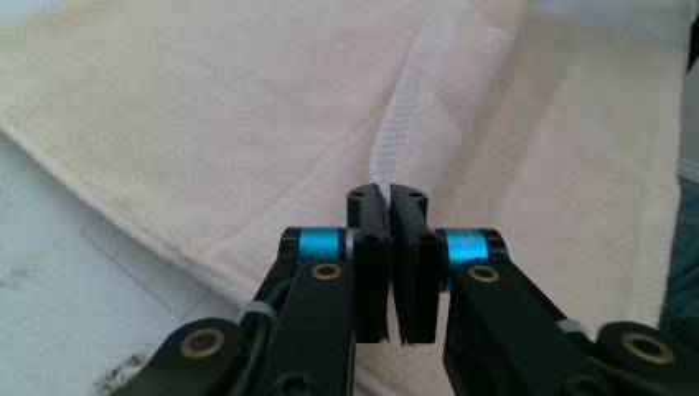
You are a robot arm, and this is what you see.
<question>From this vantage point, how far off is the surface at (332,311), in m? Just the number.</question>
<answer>0.061</answer>
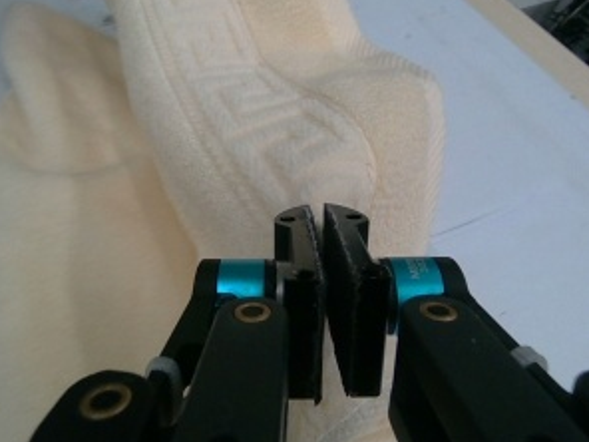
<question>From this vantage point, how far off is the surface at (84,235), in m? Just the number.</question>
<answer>0.251</answer>
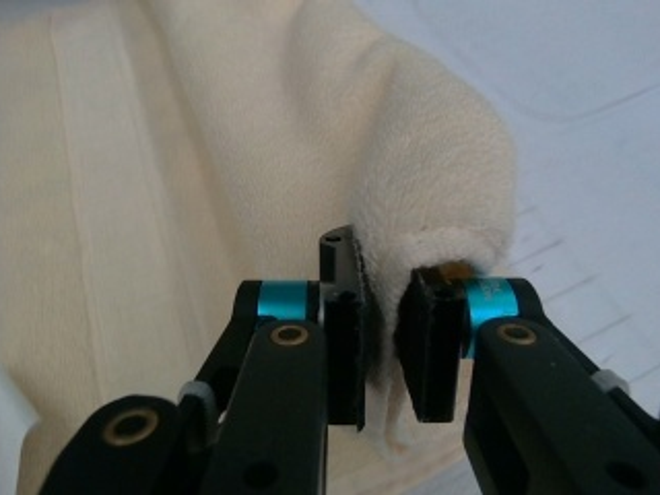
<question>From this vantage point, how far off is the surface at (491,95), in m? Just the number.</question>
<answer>0.239</answer>
